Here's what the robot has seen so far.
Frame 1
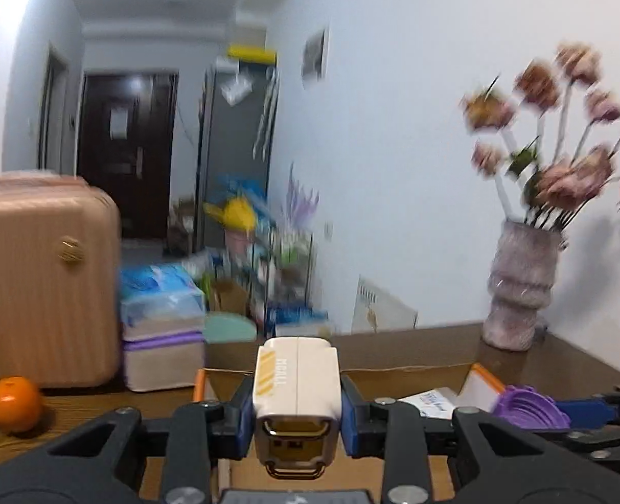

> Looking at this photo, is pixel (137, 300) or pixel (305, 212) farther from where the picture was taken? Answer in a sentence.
Between pixel (137, 300) and pixel (305, 212), the more distant from the lens is pixel (305, 212).
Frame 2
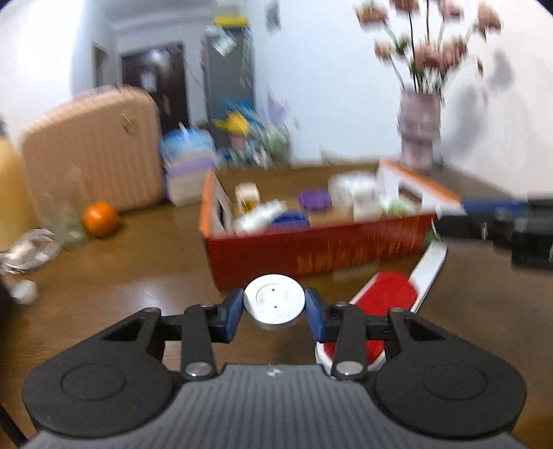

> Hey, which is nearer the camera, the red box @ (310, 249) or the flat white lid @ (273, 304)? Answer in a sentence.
Checking the red box @ (310, 249) against the flat white lid @ (273, 304), the one with less depth is the flat white lid.
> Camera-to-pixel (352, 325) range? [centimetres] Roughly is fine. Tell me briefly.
The range from the camera to pixel (352, 325) is 9 centimetres.
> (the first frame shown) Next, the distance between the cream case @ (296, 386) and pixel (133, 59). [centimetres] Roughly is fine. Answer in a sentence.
The 3D distance between the cream case @ (296, 386) and pixel (133, 59) comes to 485 centimetres.
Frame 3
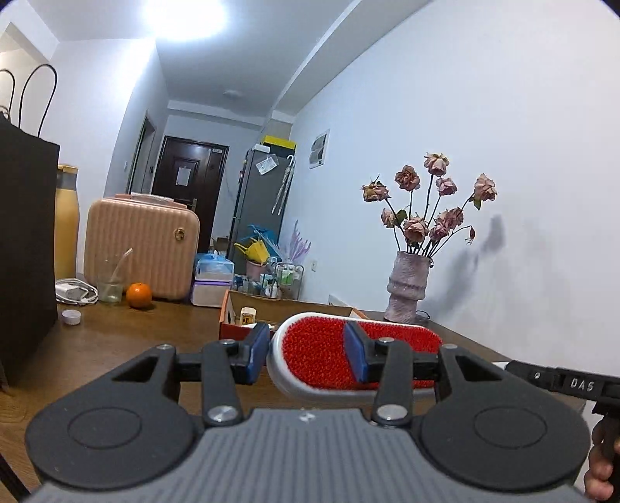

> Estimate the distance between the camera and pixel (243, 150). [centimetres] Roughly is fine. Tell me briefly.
From the lens, pixel (243, 150) is about 470 centimetres away.
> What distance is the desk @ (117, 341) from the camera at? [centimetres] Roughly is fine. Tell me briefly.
The camera depth at the desk @ (117, 341) is 41 centimetres.
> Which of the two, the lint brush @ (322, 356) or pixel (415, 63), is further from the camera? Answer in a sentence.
Looking at the lint brush @ (322, 356) and pixel (415, 63), the one further back is pixel (415, 63).
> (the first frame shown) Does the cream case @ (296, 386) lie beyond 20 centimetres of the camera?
No.
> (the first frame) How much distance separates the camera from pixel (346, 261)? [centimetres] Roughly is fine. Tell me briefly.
Measured from the camera, pixel (346, 261) is 180 centimetres away.
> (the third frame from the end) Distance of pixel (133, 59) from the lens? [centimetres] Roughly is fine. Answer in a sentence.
Relative to the camera, pixel (133, 59) sits at a depth of 380 centimetres.
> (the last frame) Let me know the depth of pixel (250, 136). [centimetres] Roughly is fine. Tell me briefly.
The depth of pixel (250, 136) is 470 centimetres.
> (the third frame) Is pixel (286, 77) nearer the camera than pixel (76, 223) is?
No.
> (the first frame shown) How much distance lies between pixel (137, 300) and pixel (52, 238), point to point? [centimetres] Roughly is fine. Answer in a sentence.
The vector from pixel (137, 300) to pixel (52, 238) has a length of 12 centimetres.
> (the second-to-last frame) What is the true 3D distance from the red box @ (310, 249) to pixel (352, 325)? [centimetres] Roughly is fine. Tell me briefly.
From the red box @ (310, 249) to pixel (352, 325) it is 17 centimetres.
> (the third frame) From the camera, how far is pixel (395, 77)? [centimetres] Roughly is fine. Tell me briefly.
Measured from the camera, pixel (395, 77) is 150 centimetres away.
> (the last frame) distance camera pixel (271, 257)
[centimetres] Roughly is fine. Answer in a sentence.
From where the picture was taken, pixel (271, 257) is about 278 centimetres away.
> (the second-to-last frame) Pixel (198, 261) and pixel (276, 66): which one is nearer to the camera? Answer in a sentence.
Checking pixel (198, 261) against pixel (276, 66), the one with less depth is pixel (198, 261).
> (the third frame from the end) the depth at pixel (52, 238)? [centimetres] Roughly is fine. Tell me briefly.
The range from the camera to pixel (52, 238) is 33 centimetres.
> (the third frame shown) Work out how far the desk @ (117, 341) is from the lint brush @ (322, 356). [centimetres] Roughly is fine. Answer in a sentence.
The straight-line distance between the desk @ (117, 341) and the lint brush @ (322, 356) is 45 centimetres.
